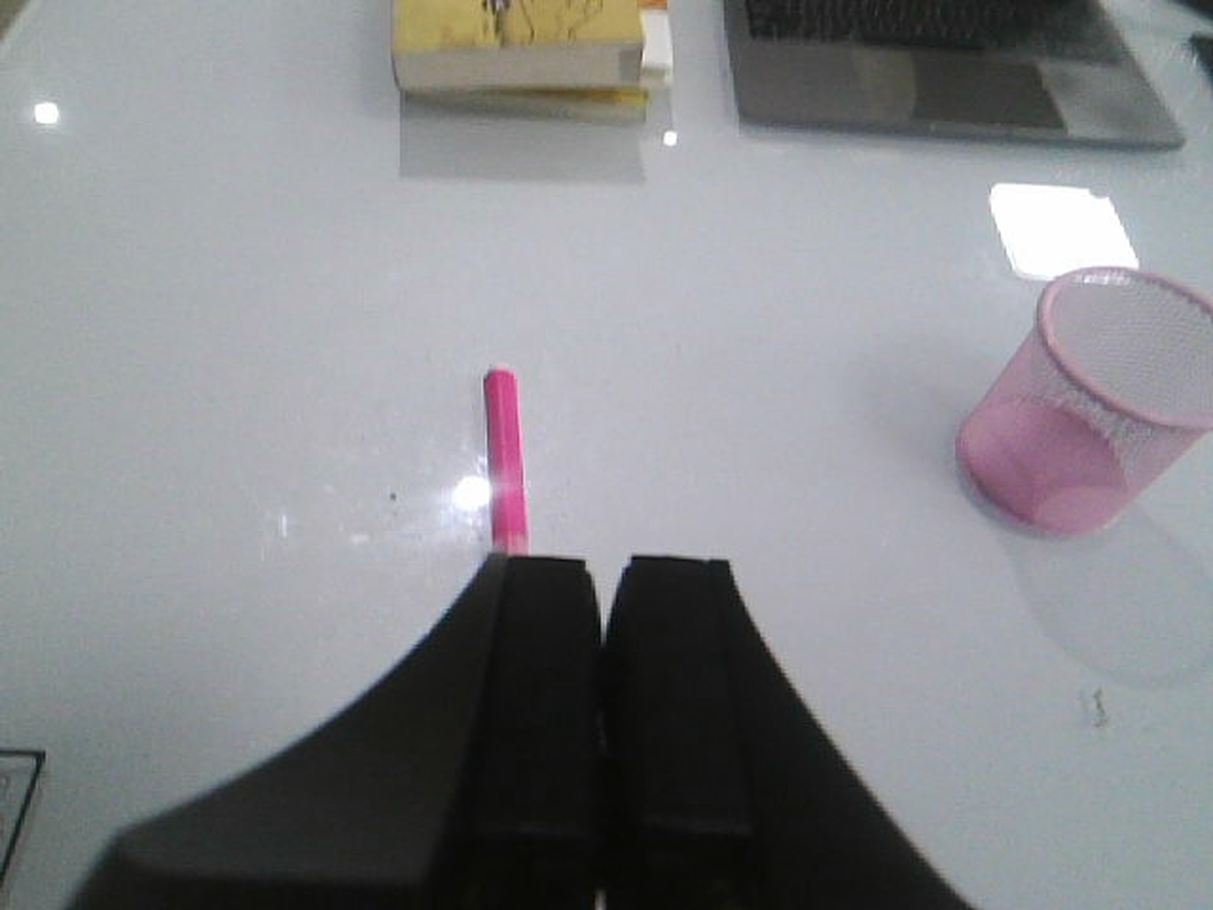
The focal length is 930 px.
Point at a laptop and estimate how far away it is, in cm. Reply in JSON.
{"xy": [1043, 71], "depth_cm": 65.0}
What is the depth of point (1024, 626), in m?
0.41
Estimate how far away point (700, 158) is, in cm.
58.1
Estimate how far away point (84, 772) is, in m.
0.34
